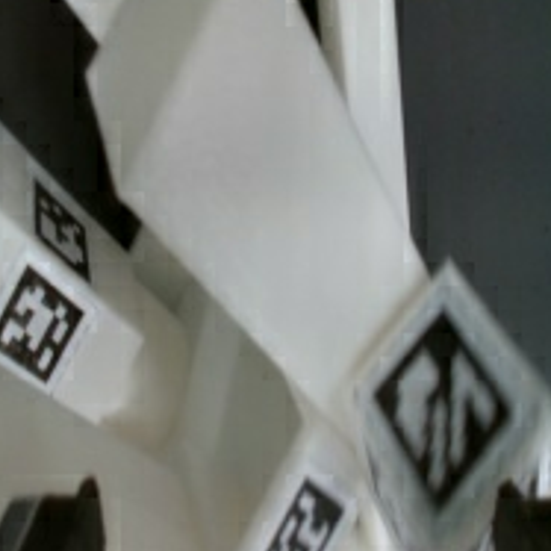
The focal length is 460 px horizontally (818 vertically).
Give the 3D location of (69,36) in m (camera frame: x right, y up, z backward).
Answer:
(-0.079, 0.052, -0.178)

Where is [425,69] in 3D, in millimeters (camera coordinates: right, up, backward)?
(67, 52, -210)

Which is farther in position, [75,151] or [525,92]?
[525,92]

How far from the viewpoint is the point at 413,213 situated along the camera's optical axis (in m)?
0.220

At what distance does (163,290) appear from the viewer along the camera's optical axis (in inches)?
7.84

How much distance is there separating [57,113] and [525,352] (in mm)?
230

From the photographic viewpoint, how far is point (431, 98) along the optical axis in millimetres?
212

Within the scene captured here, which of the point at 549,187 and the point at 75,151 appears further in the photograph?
the point at 549,187

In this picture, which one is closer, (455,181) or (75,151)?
(75,151)

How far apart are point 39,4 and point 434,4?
0.162 metres

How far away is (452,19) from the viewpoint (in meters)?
0.209

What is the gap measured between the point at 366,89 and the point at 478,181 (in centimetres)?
8.3

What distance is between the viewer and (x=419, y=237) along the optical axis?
8.76 inches

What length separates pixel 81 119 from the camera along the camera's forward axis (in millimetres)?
185

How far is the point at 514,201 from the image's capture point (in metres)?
0.226

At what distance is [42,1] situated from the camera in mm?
174

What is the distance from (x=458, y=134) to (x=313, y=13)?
0.076m

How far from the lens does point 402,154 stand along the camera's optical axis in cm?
17.7

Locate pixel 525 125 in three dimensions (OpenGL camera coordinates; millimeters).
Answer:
(118, 40, -223)

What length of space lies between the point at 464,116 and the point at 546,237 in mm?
58
